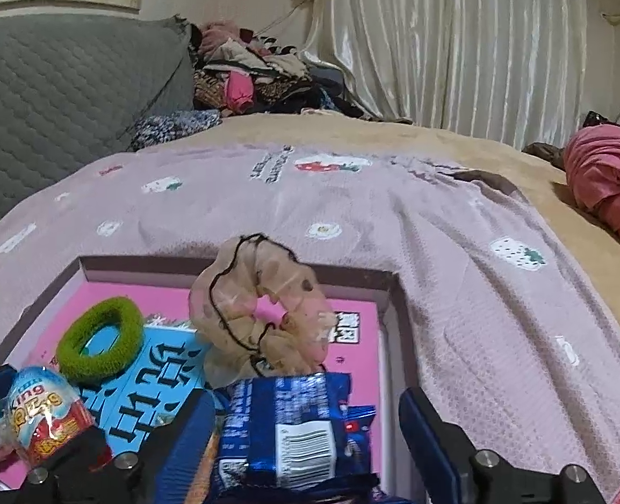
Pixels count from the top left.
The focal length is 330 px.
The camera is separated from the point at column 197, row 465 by 8 cm.
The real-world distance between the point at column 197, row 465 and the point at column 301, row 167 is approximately 52 cm.
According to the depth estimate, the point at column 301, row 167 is 56 cm from the camera.
